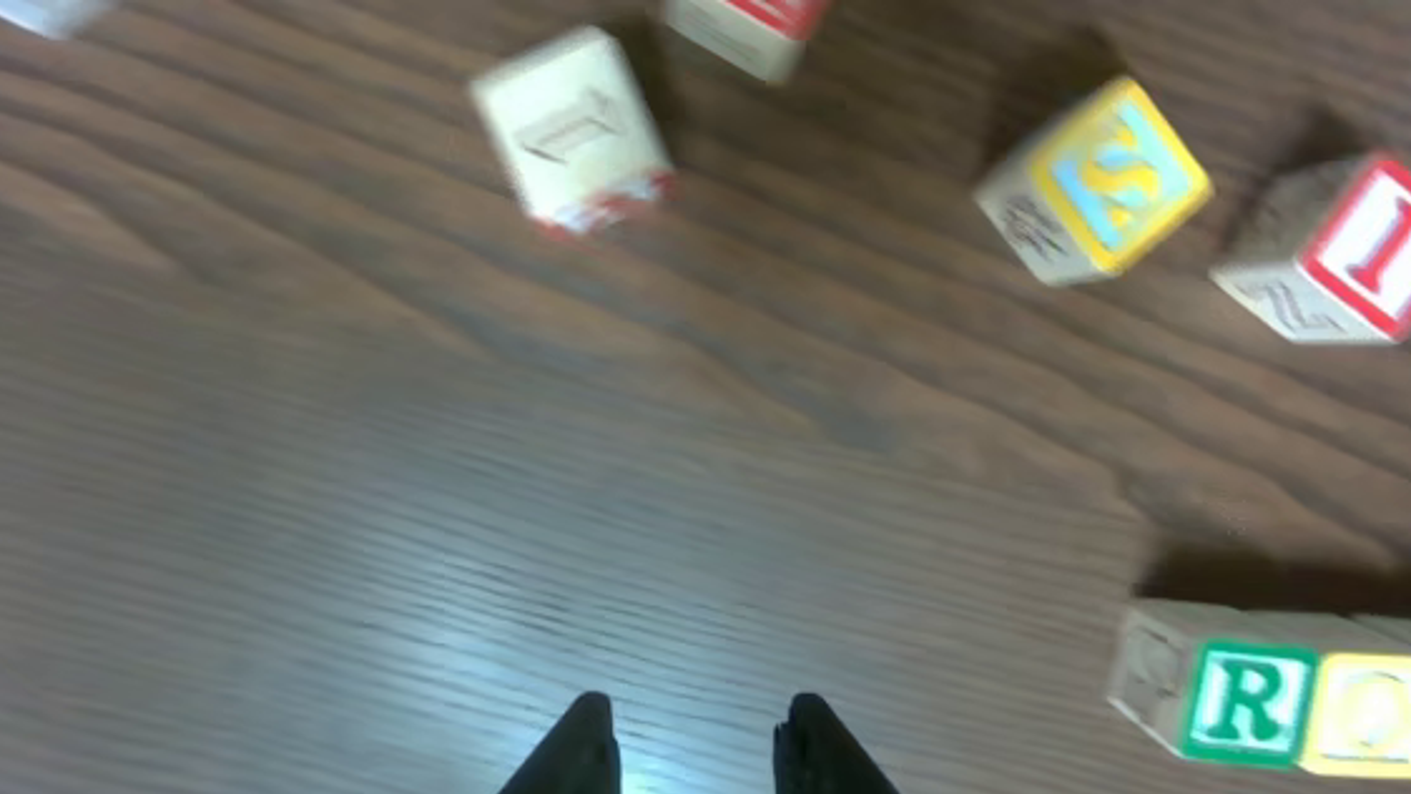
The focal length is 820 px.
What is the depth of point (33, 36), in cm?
18.8
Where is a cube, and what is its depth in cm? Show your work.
Position in the image: (1100, 184)
Edge pixels: (1045, 127), (1144, 253)
Size in pixels = √((1144 − 1045)² + (253 − 127)²) = 160 px
Actual size ≈ 3.5 cm
Distance from the camera = focal length × actual size ÷ size in pixels = 820 × 3.5 ÷ 160 = 17.9 cm
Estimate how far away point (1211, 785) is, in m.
0.223
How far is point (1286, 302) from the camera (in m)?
0.190
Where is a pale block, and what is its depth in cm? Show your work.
Position in the image: (561, 101)
Edge pixels: (505, 165), (643, 104)
Size in pixels = √((643 − 505)² + (165 − 104)²) = 151 px
Actual size ≈ 3.1 cm
Distance from the camera = focal length × actual size ÷ size in pixels = 820 × 3.1 ÷ 151 = 16.8 cm
